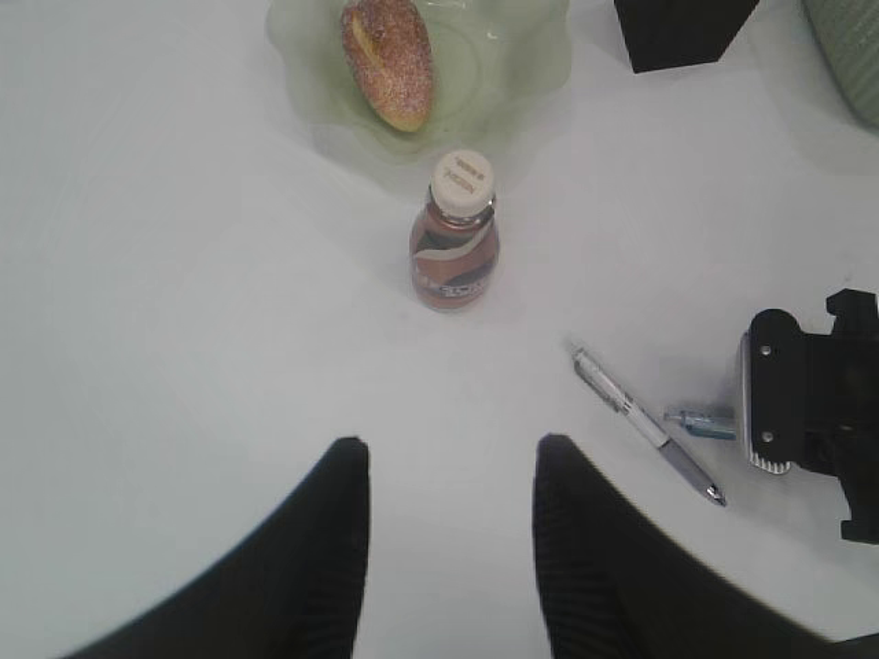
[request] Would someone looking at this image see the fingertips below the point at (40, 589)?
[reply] No.
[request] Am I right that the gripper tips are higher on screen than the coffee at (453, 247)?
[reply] No.
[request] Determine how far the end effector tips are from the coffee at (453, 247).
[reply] Something like 10.6 inches.
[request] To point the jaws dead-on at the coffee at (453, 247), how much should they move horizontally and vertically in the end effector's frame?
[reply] Move 0.1 inches right and 1.3 inches down.
